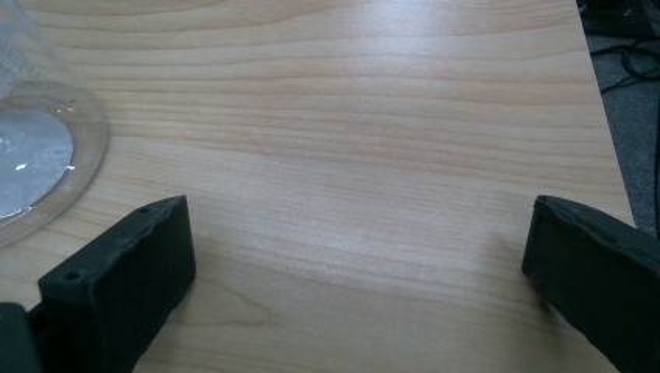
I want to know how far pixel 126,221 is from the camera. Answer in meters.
The photo places pixel 126,221 at a depth of 0.071 meters.
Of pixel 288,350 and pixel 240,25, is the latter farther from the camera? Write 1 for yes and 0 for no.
1
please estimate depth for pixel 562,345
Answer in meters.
In this image, the depth of pixel 562,345 is roughly 0.091 meters.
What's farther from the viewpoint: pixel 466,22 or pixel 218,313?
Looking at pixel 466,22 and pixel 218,313, the one further back is pixel 466,22.
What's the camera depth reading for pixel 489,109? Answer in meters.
Relative to the camera, pixel 489,109 sits at a depth of 0.127 meters.
